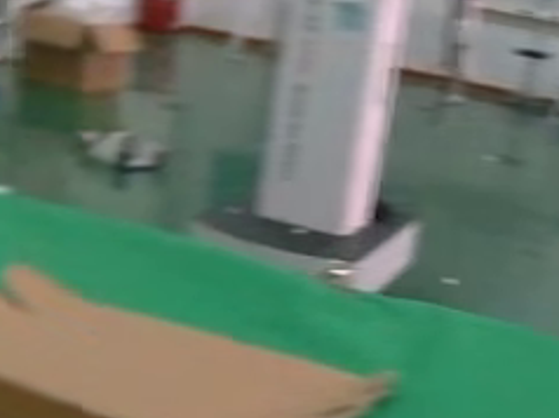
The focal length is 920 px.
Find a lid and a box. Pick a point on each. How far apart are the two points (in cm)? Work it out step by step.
Lid: at (182, 383), depth ~ 57.1 cm
Box: at (71, 55), depth ~ 534.2 cm
Gap across the image ~ 213.7 cm
Depth gap = 534.2 - 57.1 = 477.1 cm
Straight-line distance = sqrt(gap across the image**2 + depth gap**2) = sqrt(213.7**2 + 477.1**2) = 522.8 cm
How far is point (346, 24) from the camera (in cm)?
256.8
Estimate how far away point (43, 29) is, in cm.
531.9
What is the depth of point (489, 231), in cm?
394.8
